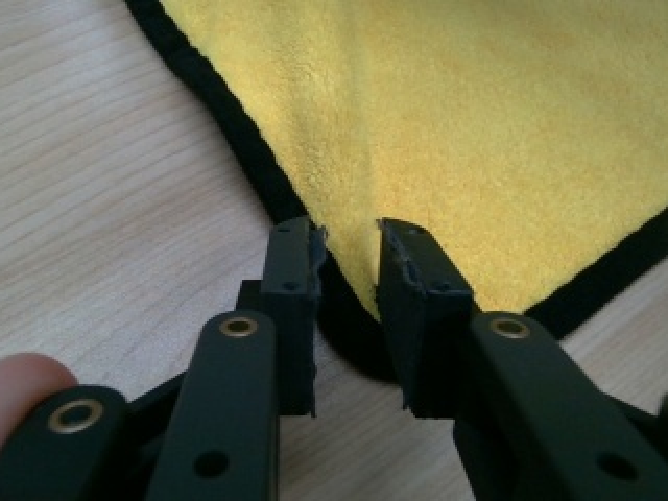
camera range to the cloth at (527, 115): 15.1 cm
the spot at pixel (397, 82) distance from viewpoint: 14.9 cm
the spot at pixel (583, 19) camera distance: 17.6 cm
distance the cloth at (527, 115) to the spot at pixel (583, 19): 5.9 cm
